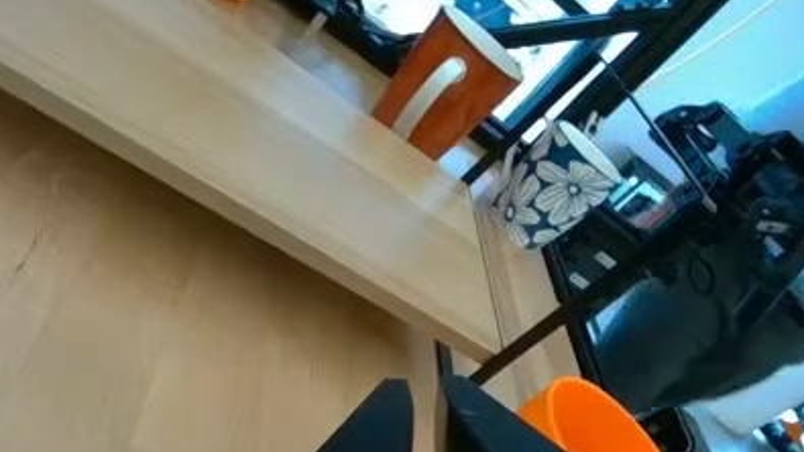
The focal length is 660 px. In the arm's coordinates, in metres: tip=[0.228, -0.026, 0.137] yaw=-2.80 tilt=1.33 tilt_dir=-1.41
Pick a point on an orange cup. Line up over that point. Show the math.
Orange cup: at (572, 410)
Going straight down, the gripper lands: below the image
Error right in the image ≈ 0.162 m
Error up in the image ≈ 0.141 m
Image right, in the arm's axes = (cos(yaw), sin(yaw)) = (cos(-2.80), sin(-2.80)) = (-0.942, -0.335)
Image up, in the arm's axes = (-sin(yaw), cos(yaw)) = (0.335, -0.942)
Move = error right × image right + error up × image up = 0.162 × (-0.942, -0.335) + 0.141 × (0.335, -0.942) = (-0.105, -0.187) m
Target = tip + move = (0.228, -0.026) + (-0.105, -0.187) = (0.123, -0.213) m
Length of the move = √((-0.105)² + (-0.187)²) = 0.214 m
Lined up already (within 0.02 m)? 0.214 ≥ 0.02, so no
